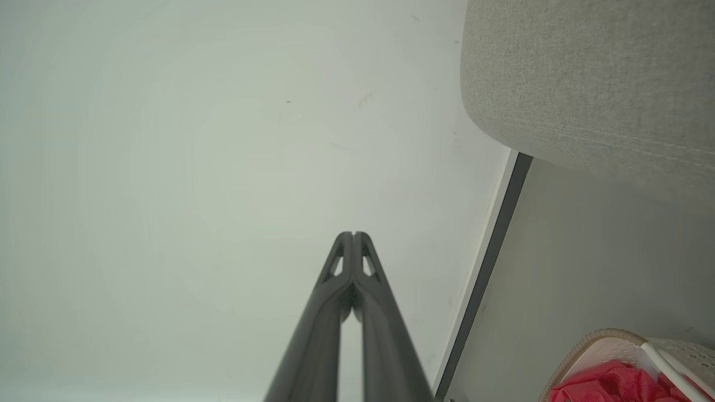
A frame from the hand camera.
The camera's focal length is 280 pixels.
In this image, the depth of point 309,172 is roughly 0.646 meters.
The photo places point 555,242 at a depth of 0.598 meters.
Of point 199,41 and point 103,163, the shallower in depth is point 199,41.
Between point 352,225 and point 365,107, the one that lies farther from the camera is point 352,225.
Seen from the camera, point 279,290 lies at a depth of 0.777 meters.
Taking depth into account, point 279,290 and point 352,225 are 0.291 meters apart.
